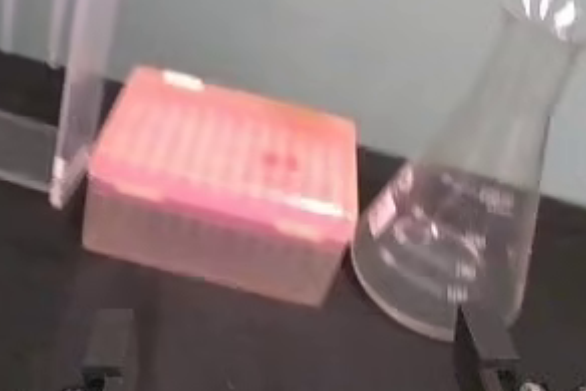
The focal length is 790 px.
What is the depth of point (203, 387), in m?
0.304
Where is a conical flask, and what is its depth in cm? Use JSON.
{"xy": [468, 207], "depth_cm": 33.2}
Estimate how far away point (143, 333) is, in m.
0.319
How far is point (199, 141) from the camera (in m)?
0.355
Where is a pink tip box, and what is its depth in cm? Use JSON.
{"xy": [221, 185], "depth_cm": 33.1}
